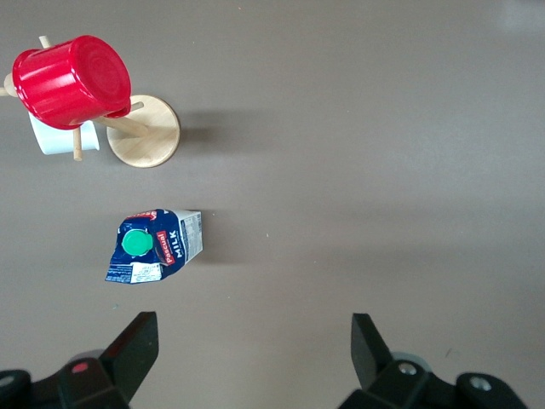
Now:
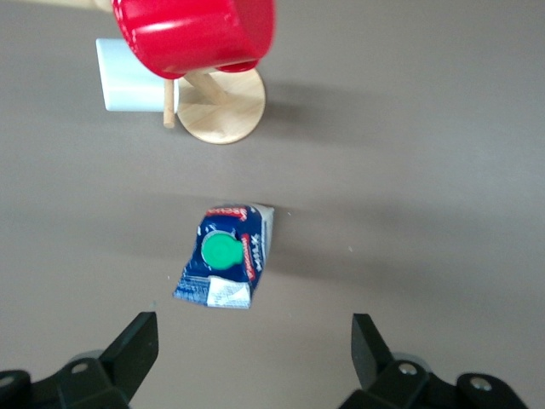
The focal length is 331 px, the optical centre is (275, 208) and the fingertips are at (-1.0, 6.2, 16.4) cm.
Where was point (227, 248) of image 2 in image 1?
[141, 240]
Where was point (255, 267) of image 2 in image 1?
[174, 254]
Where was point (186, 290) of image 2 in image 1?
[114, 275]
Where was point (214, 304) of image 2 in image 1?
[135, 281]
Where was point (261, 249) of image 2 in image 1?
[180, 241]
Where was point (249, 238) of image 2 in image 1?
[167, 234]
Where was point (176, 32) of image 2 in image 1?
[56, 102]
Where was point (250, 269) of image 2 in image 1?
[169, 256]
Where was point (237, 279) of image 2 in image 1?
[151, 262]
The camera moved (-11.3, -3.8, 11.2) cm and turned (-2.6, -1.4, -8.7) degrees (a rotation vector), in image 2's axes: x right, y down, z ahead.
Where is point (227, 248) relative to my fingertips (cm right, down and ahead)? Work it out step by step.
In image 1: (141, 240)
Lens distortion: small
Corrected for the turn = (141, 240) rotated by (2.6, 1.4, 8.7) degrees = (148, 205)
Parallax in x = 148 - 227 = -79 px
Pixels from centre = 148 - 275 = -127 px
Depth = (focal length * move right - pixels from centre * move ahead) / parallax = (331 * (-11.3) - (-127) * 11.2) / (-79) = (-3740.3 - (-1422.4)) / (-79) = -2317.9 / (-79) = 29.3 cm
Right of the camera = (x - centre x) * depth / focal length = (227 - 275) * 29.3 / 331 = -4.2 cm
Down from the camera = (y - centre y) * depth / focal length = (248 - 208) * 29.3 / 331 = 3.5 cm
From the fingertips = (right, down, depth) - fingertips = (-4.2, 3.5, 29.3) - (-1.0, 6.2, 16.4) = (-3.2, -2.7, 12.9) cm
Between the fingers? no
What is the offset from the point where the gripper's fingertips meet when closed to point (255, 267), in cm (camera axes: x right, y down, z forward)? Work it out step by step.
In image 1: (174, 254)
Lens distortion: small
Corrected for the turn = (174, 254) rotated by (2.6, 1.4, 8.7) degrees = (179, 224)
Parallax in x = 179 - 255 = -76 px
Pixels from centre = 179 - 275 = -96 px
Depth = (focal length * move right - pixels from centre * move ahead) / parallax = (331 * (-11.3) - (-96) * 11.2) / (-76) = (-3740.3 - (-1075.2)) / (-76) = -2665.1 / (-76) = 35.1 cm
Right of the camera = (x - centre x) * depth / focal length = (255 - 275) * 35.1 / 331 = -2.1 cm
Down from the camera = (y - centre y) * depth / focal length = (267 - 208) * 35.1 / 331 = 6.3 cm
From the fingertips = (right, down, depth) - fingertips = (-2.1, 6.3, 35.1) - (-1.0, 6.2, 16.4) = (-1.1, 0.1, 18.7) cm
Between the fingers? no
